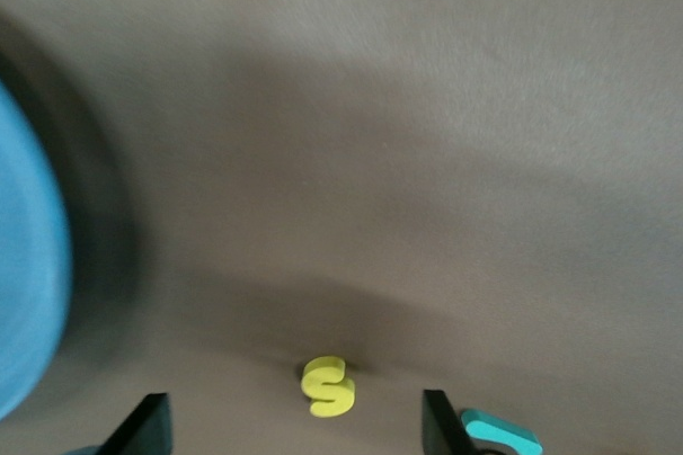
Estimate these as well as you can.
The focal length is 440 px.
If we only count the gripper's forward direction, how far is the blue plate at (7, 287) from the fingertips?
2.1 centimeters from the fingertips.
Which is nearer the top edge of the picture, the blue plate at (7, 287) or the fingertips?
The blue plate at (7, 287) is closer to the top edge than the fingertips.
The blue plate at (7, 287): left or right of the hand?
Left for the blue plate at (7, 287).
